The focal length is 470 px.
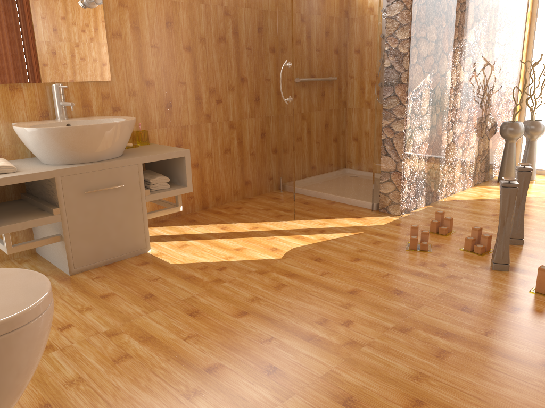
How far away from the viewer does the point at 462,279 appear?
2.33m

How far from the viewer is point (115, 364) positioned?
1715mm

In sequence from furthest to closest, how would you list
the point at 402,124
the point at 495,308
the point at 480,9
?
the point at 480,9 > the point at 402,124 > the point at 495,308

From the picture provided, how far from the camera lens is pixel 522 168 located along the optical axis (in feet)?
8.69

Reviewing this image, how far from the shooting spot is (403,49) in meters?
3.05

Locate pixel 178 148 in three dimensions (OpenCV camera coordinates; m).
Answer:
(-0.59, -0.34, 2.93)

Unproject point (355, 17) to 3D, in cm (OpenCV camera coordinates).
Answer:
(78, -175, 440)

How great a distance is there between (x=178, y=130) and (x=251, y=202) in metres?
0.85

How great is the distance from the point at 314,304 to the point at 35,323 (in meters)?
1.28

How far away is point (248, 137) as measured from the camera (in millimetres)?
3850

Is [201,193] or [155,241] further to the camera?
[201,193]

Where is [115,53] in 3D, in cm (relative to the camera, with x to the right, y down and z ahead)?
(-98, -94, 296)

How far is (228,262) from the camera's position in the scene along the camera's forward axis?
2614mm

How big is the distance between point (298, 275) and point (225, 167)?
1556 mm

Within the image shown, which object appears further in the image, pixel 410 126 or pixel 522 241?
pixel 410 126

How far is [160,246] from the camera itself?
9.46ft

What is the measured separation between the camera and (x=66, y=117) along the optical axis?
2.75m

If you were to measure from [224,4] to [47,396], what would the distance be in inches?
113

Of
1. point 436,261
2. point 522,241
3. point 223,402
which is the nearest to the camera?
point 223,402

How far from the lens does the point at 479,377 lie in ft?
5.21

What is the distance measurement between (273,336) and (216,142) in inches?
81.4

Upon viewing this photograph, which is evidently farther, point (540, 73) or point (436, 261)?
point (540, 73)

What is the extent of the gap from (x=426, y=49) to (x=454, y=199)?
49.2 inches
